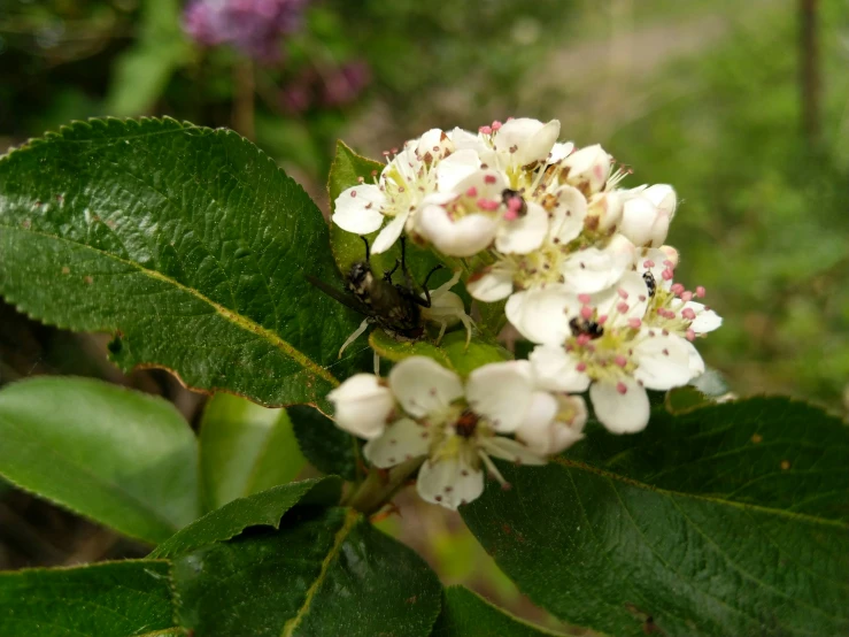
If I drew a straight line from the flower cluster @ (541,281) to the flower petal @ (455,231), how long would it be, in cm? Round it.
About 1 cm.
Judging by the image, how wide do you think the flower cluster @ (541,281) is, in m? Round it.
About 0.03 m.
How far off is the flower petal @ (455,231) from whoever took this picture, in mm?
About 73 mm.
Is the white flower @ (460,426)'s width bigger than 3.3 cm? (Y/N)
N.
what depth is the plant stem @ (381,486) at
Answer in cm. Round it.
About 9 cm.
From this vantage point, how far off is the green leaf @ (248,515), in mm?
About 75 mm.
